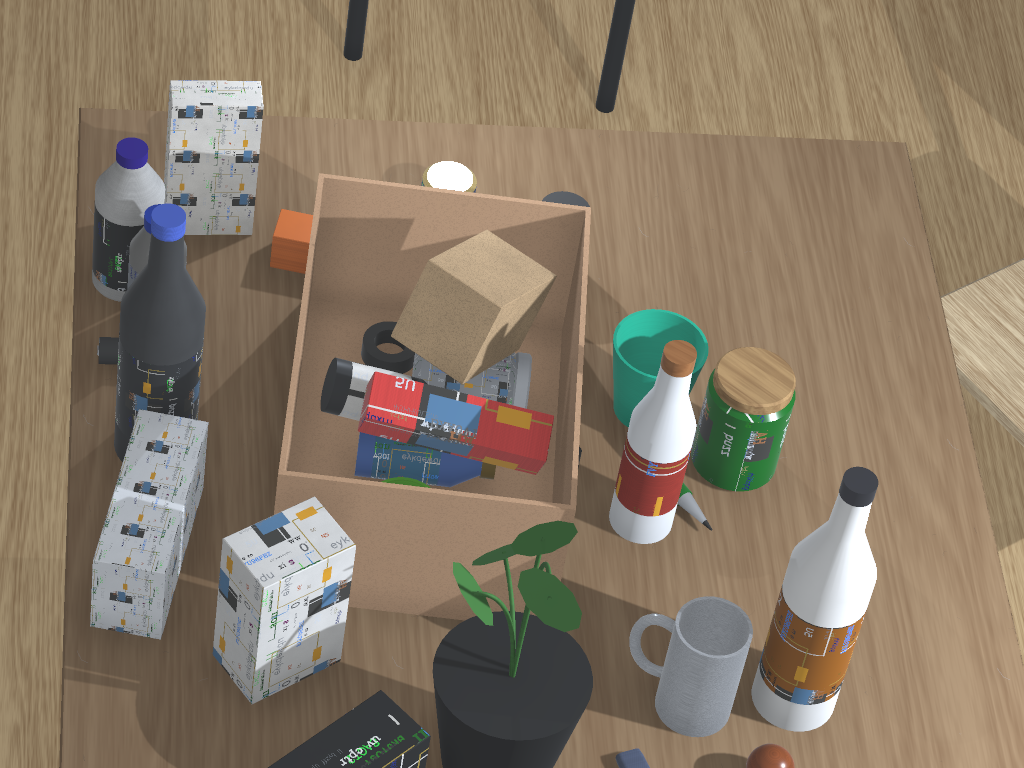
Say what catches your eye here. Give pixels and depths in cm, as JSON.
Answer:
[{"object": "box", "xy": [456, 423], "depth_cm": 285.7}]

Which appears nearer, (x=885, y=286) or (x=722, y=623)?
(x=722, y=623)

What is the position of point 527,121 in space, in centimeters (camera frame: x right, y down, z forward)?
(2.3, -38.3, 461.9)

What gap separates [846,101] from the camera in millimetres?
4736

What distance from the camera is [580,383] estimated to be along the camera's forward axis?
9.345ft

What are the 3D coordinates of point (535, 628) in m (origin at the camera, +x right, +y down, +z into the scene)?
(0.020, 0.210, 2.712)

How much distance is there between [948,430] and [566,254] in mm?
416

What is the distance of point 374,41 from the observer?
4696 mm

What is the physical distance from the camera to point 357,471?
115.58 inches

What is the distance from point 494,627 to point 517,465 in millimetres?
224

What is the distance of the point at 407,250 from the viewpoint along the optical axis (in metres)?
3.053

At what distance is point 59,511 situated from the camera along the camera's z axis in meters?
4.015

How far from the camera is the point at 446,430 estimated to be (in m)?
2.853

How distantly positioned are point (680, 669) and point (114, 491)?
52.3 centimetres

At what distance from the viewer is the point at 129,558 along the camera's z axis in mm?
2746

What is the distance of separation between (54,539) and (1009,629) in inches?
58.04

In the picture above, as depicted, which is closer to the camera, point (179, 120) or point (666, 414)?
point (666, 414)

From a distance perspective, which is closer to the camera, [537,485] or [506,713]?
[506,713]
